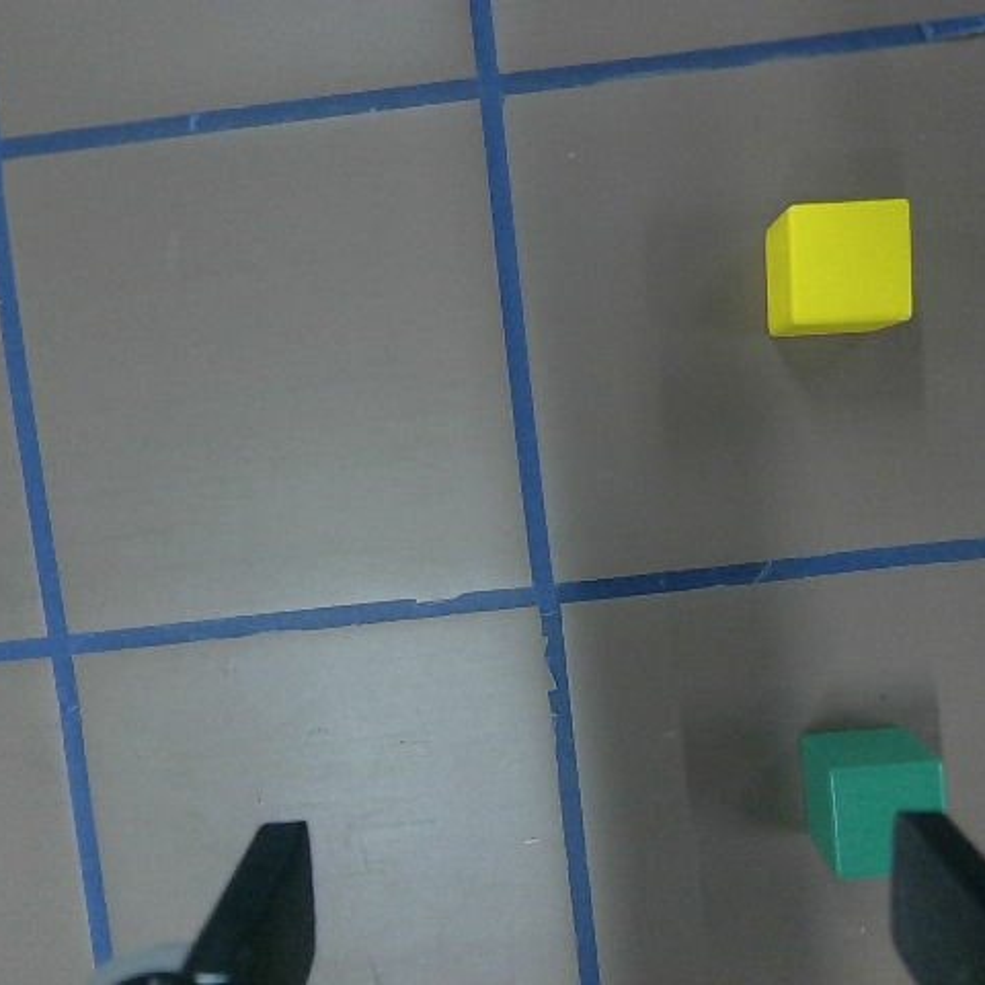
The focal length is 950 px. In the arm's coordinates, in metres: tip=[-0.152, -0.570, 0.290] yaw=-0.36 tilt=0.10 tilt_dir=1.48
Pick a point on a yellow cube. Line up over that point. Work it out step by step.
Yellow cube: pixel (836, 255)
Where the gripper would land: (568, 605)
Offset right in the picture ≈ 0.112 m
Offset up in the picture ≈ 0.150 m
Picture right, in the arm's axes = (cos(yaw), sin(yaw)) = (cos(-0.36), sin(-0.36)) = (0.936, -0.352)
Picture up, in the arm's axes = (-sin(yaw), cos(yaw)) = (0.352, 0.936)
Move = offset right × picture right + offset up × picture up = 0.112 × (0.936, -0.352) + 0.150 × (0.352, 0.936) = (0.158, 0.101) m
New position = tip + move = (-0.152, -0.570) + (0.158, 0.101) = (0.006, -0.469) m
Length of the move = √(0.158² + 0.101²) = 0.188 m
Lined up already (within 0.02 m)? 0.188 ≥ 0.02, so no
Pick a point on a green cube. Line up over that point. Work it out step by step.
Green cube: pixel (869, 774)
Where the gripper would land: (568, 605)
Offset right in the picture ≈ 0.126 m
Offset up in the picture ≈ -0.068 m
Picture right, in the arm's axes = (cos(yaw), sin(yaw)) = (cos(-0.36), sin(-0.36)) = (0.936, -0.352)
Picture up, in the arm's axes = (-sin(yaw), cos(yaw)) = (0.352, 0.936)
Move = offset right × picture right + offset up × picture up = 0.126 × (0.936, -0.352) + (-0.068) × (0.352, 0.936) = (0.094, -0.108) m
New position = tip + move = (-0.152, -0.570) + (0.094, -0.108) = (-0.058, -0.678) m
Length of the move = √(0.094² + (-0.108)²) = 0.143 m
Lined up already (within 0.02 m)? 0.143 ≥ 0.02, so no
